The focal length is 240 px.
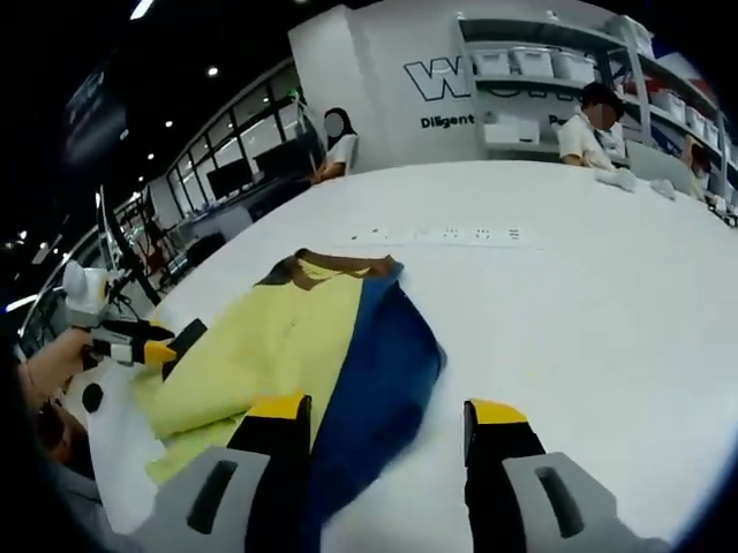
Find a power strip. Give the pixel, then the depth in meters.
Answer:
(444, 235), 0.312 meters

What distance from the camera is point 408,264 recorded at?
27.4 centimetres

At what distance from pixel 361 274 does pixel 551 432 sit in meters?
0.22

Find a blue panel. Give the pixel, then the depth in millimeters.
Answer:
(381,370), 146 millimeters

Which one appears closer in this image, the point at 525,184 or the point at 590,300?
the point at 590,300

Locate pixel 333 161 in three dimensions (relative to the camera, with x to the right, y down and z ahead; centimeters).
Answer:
(-38.3, -99.5, 169.9)

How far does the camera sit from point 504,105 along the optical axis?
154.2 cm

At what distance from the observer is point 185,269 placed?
2.98m

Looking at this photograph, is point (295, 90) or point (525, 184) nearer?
point (525, 184)

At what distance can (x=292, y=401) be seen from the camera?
94 millimetres

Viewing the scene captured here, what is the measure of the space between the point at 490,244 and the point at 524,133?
1.87 meters

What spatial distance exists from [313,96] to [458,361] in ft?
8.77

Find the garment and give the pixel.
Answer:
(311,346)

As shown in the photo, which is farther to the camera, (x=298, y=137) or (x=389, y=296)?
(x=298, y=137)

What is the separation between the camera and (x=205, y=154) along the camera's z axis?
3.36 m

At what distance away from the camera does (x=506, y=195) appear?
0.40 meters

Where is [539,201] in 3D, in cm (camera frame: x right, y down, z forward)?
(28.2, -15.8, 35.3)

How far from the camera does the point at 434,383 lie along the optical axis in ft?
0.47

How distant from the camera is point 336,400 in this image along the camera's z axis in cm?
13.2

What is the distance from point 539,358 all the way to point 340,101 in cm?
252.6
